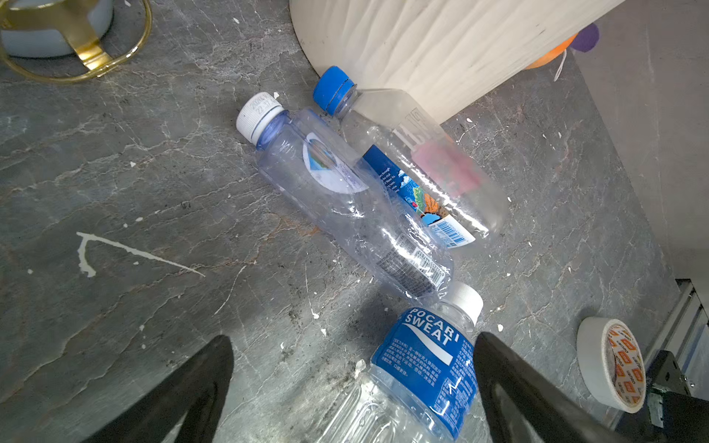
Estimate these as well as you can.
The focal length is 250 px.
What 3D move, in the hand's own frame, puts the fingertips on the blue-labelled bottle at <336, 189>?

The gripper should go 0.010 meters to the left, 0.027 meters up and 0.085 meters forward.

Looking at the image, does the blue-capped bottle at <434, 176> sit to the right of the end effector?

Yes

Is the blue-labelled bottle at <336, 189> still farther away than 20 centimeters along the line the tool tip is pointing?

No

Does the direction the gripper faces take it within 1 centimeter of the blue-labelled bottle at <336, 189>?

No

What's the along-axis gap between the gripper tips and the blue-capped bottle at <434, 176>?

The blue-capped bottle at <434, 176> is 0.113 meters ahead.

